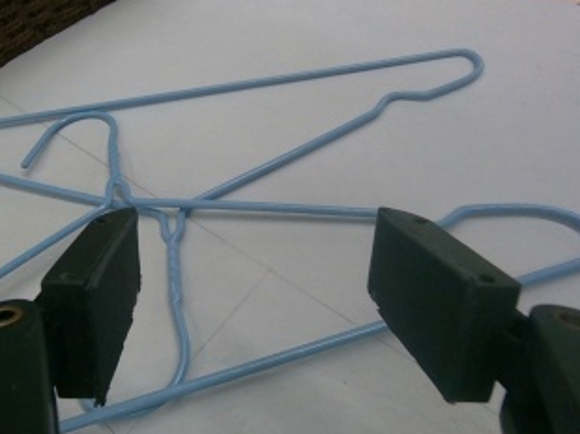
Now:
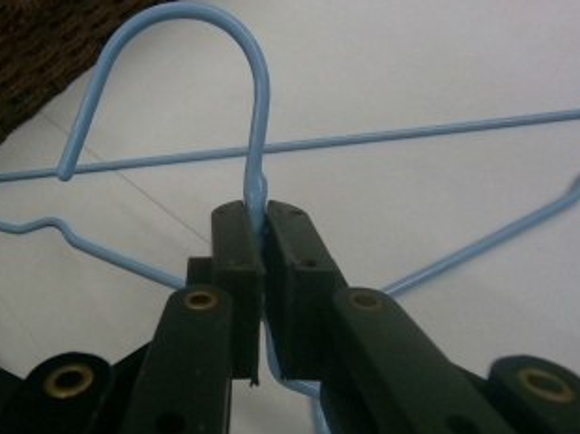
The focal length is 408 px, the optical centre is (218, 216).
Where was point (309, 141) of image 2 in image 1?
[196, 92]
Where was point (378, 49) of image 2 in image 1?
[261, 33]
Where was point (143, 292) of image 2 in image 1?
[44, 200]
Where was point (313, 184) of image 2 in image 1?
[195, 121]
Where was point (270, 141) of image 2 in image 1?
[166, 94]
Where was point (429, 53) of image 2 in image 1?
[299, 34]
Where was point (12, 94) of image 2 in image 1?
out of view
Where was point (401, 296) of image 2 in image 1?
[250, 190]
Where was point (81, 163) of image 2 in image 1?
[7, 115]
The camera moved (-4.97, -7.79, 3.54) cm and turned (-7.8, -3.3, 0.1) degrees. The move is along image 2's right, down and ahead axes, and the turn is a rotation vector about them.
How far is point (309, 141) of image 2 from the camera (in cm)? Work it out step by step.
In image 1: (196, 92)
Lens distortion: small
Corrected for the turn = (196, 92) rotated by (7.8, 3.3, -0.1) degrees = (219, 29)
Shift in y = 29 - 141 = -112 px
Pixels from centre = 29 - 216 = -187 px
Depth = (focal length × move down - pixels from centre × move ahead) / shift = (408 × (-7.79) - (-187) × 3.54) / (-112) = (-3178.32 - (-661.98)) / (-112) = -2516.34 / (-112) = 22.5 cm
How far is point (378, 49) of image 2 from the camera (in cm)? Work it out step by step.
In image 1: (261, 33)
Lens distortion: small
Corrected for the turn = (261, 33) rotated by (7.8, 3.3, -0.1) degrees = (289, -41)
Shift in y = -41 - 49 = -90 px
Pixels from centre = -41 - 216 = -257 px
Depth = (focal length × move down - pixels from centre × move ahead) / shift = (408 × (-7.79) - (-257) × 3.54) / (-90) = (-3178.32 - (-909.78)) / (-90) = -2268.54 / (-90) = 25.2 cm
